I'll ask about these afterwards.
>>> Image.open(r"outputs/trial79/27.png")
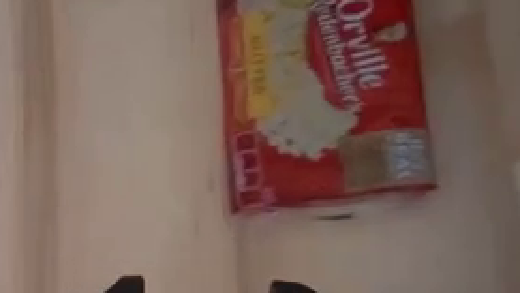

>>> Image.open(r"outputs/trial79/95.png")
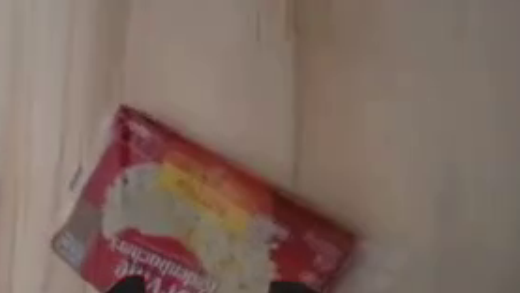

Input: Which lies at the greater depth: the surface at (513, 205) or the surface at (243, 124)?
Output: The surface at (243, 124)
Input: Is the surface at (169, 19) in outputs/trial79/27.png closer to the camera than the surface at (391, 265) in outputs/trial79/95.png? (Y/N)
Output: N
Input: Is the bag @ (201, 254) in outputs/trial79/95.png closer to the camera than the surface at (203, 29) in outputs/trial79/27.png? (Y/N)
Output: Y
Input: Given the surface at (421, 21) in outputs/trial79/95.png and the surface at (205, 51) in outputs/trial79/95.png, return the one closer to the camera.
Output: The surface at (421, 21) in outputs/trial79/95.png
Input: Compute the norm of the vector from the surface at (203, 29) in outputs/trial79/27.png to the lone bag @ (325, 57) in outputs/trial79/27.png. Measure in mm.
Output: 82 mm
